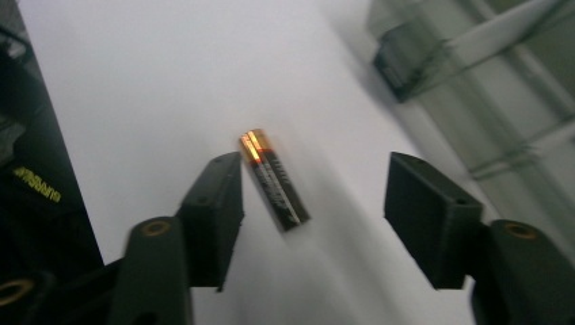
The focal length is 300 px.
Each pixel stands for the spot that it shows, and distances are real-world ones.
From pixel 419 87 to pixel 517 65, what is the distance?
6.2 cm

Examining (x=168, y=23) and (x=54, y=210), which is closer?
(x=168, y=23)

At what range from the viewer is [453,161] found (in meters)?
0.140

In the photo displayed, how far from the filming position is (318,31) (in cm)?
16.4

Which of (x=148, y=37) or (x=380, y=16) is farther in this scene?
(x=148, y=37)

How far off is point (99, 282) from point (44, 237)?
0.223 m

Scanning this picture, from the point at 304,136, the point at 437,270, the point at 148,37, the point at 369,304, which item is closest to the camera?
the point at 437,270

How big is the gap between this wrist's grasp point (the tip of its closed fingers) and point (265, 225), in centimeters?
4.2

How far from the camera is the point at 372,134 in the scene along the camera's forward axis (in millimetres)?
148

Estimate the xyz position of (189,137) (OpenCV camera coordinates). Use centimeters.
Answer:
(-5.1, -1.3, 15.4)

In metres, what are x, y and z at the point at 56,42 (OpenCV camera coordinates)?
(-0.138, -0.071, 0.175)

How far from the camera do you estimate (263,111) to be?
0.155m

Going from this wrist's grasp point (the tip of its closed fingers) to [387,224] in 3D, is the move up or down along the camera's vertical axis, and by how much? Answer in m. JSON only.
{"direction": "down", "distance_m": 0.022}

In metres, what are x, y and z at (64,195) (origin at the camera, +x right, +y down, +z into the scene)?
(-0.188, 0.028, 0.247)

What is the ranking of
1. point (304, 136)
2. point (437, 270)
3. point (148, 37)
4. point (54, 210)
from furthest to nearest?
1. point (54, 210)
2. point (148, 37)
3. point (304, 136)
4. point (437, 270)

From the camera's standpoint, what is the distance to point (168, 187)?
14.9 cm

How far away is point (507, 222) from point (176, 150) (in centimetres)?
13.9

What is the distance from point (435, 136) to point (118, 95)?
0.170 metres

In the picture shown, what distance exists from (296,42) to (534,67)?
122 mm

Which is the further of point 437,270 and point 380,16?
point 380,16

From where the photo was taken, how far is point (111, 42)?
0.564 ft

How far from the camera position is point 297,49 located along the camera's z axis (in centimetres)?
16.2

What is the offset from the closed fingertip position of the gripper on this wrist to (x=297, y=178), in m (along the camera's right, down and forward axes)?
(-0.004, 0.001, 0.033)

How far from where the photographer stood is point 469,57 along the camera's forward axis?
13.5cm

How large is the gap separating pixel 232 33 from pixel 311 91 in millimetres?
58

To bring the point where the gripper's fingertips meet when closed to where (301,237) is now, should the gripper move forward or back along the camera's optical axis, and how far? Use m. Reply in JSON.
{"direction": "forward", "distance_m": 0.026}

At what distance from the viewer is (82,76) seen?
0.551 feet
